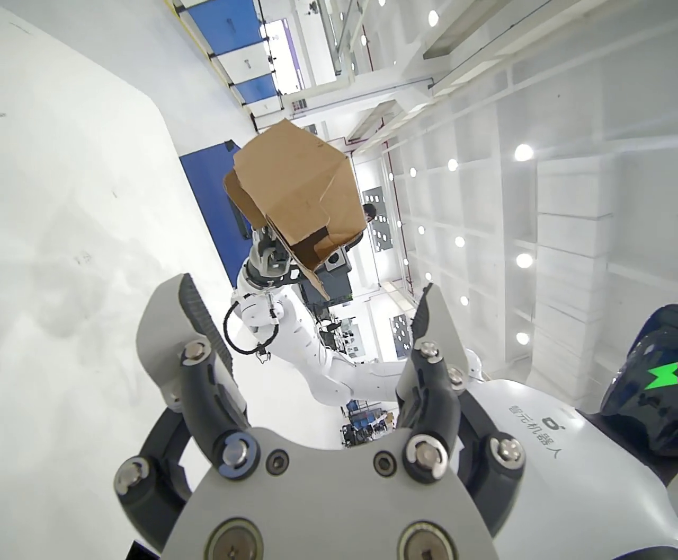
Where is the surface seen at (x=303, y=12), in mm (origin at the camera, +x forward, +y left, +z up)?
(5269, 577, 6093)

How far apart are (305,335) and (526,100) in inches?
177.40

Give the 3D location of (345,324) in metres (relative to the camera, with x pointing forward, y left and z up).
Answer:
(6.340, -0.402, -0.969)

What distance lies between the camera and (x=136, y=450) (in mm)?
285

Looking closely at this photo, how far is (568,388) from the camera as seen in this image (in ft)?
12.741

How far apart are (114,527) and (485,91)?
5407 mm

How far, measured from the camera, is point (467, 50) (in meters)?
3.580

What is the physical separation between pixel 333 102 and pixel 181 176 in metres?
5.169

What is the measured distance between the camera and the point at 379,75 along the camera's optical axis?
450.6cm

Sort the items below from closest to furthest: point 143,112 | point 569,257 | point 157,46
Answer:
point 143,112
point 157,46
point 569,257

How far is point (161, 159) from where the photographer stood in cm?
53.8

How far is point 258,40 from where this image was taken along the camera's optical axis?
3940 millimetres

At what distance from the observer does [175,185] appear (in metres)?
0.570

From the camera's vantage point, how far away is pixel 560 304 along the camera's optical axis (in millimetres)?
3695

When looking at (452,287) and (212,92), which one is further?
(452,287)

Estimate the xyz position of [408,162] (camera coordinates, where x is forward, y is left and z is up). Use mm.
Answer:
(6129, -1933, 3018)

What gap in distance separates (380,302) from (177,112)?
5.349m

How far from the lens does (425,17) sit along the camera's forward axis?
12.263 ft

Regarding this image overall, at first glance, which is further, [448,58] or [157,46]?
[448,58]

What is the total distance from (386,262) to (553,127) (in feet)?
14.266

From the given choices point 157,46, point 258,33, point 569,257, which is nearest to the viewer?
point 157,46

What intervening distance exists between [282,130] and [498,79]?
4.944 m

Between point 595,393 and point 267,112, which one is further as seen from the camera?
point 267,112
